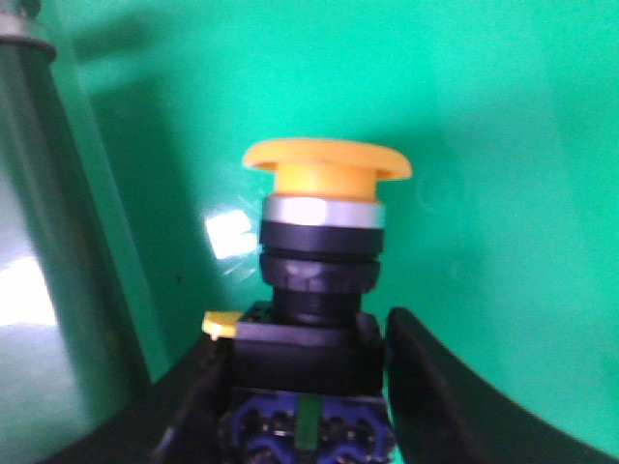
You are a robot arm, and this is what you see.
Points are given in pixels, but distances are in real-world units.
(1) how far away is the point at (607, 129) from the point at (19, 432)
Solution: Roughly 191 millimeters.
(2) Measure how far the point at (372, 184) and the point at (609, 206) are from each other.
Solution: It comes to 110 millimeters.
(3) From where the camera stands, is the point at (349, 250) or the point at (607, 129) closer?
Solution: The point at (349, 250) is nearer the lens.
(4) Between the point at (447, 277) and the point at (558, 227), what's the distance?
Solution: Just about 42 millimeters.
(5) Tell me the distance from the viewpoint to the point at (558, 227).
Solution: That's 165 millimeters.
(6) Is the point at (447, 277) nearer the camera than the point at (372, 184), or is it the reverse?
Solution: The point at (372, 184), by the look of it.
(7) what is distance of the point at (609, 206) to the camera
Solution: It's 164 millimeters away.
(8) What is the depth value of the point at (19, 432)?
Solution: 102 millimeters from the camera.
